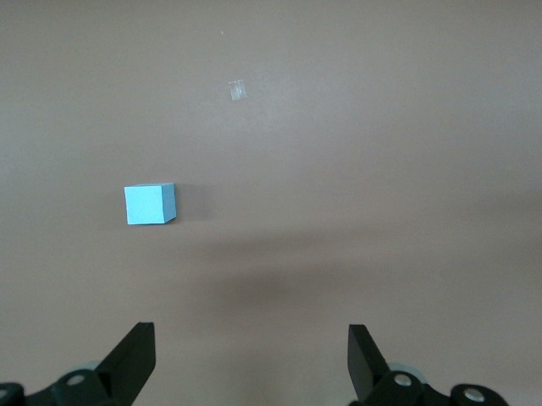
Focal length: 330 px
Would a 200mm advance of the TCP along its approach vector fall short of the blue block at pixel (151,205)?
Yes.
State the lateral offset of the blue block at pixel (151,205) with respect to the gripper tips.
Something like 7.2in left.
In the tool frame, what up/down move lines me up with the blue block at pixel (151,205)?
You'd move 1.3in up.
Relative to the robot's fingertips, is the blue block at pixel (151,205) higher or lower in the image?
The blue block at pixel (151,205) is higher in the image.
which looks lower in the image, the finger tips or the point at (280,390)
In the image, the point at (280,390) appears lower than the finger tips.
